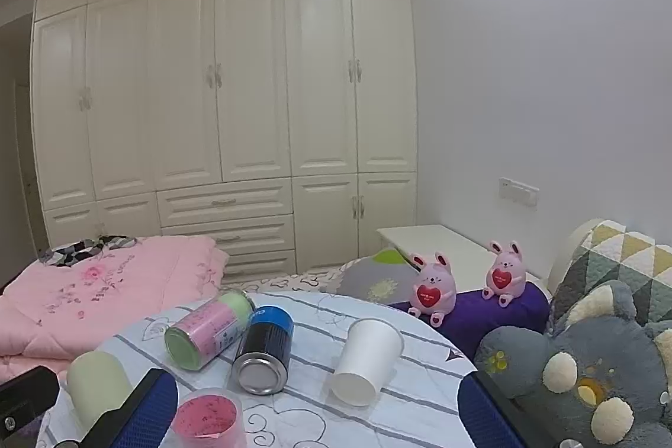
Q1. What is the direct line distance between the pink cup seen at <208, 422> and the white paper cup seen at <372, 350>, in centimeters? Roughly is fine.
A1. 19 cm

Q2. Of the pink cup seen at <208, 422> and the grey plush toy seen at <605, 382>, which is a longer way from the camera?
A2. The grey plush toy

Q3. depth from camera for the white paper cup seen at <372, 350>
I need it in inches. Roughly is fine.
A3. 15 in

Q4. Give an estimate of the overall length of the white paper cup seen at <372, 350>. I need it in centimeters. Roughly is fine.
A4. 10 cm

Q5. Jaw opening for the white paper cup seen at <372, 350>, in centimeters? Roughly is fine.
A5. 6 cm

